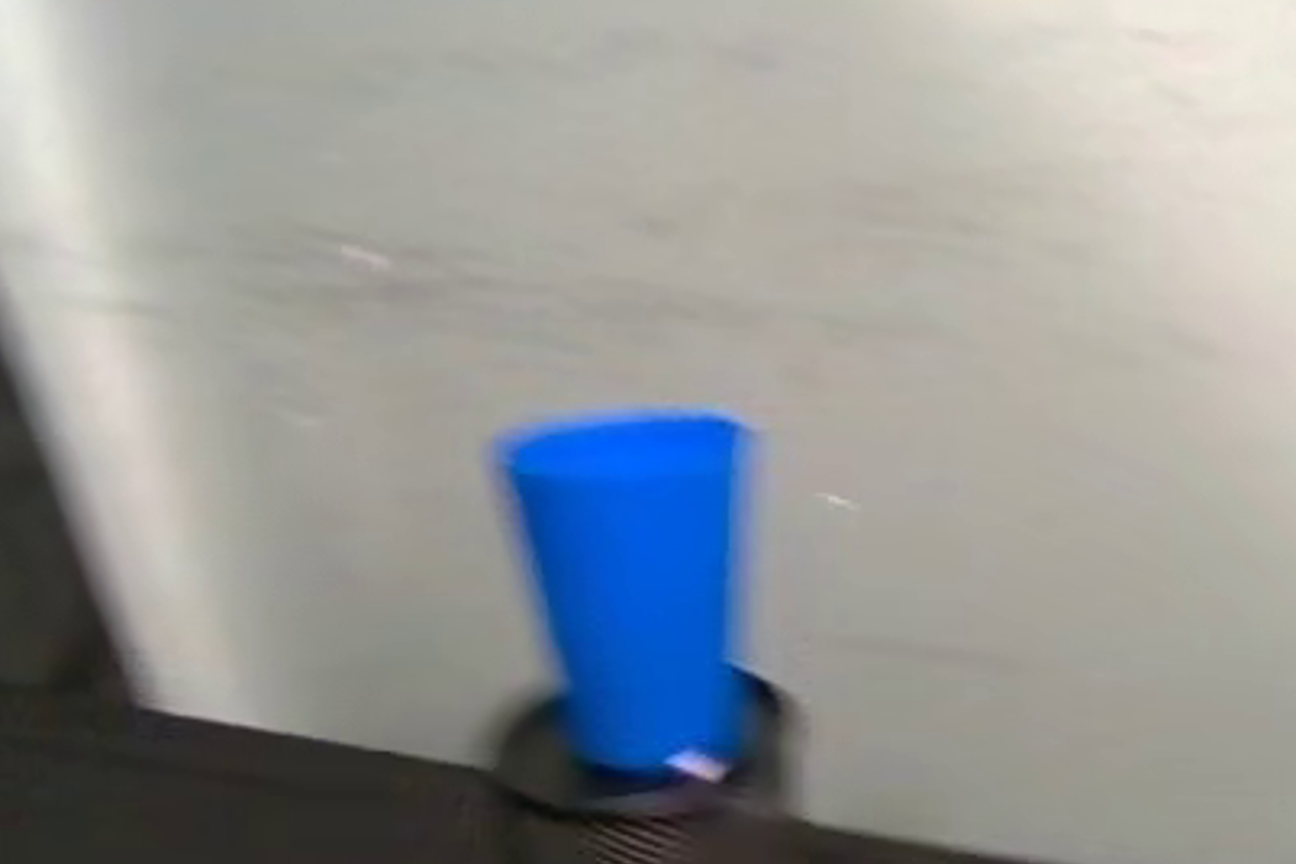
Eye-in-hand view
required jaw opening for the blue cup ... 0.048 m
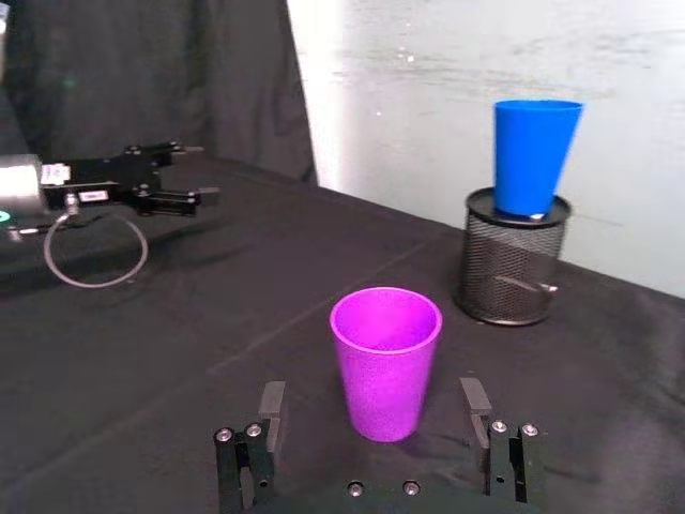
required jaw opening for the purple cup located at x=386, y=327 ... 0.054 m
